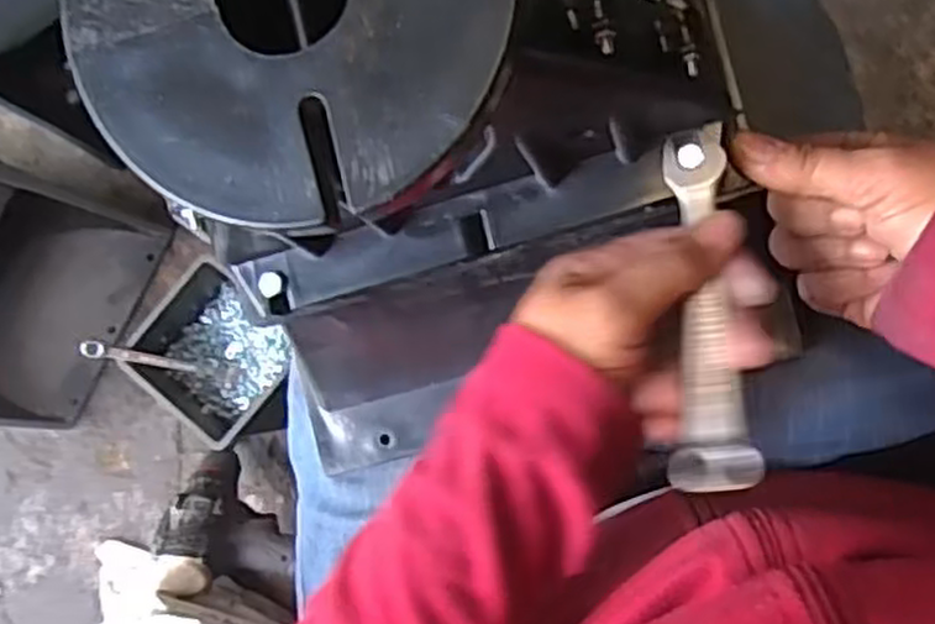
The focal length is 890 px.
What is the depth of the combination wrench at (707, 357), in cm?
33.2
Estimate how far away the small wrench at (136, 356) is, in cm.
80.1
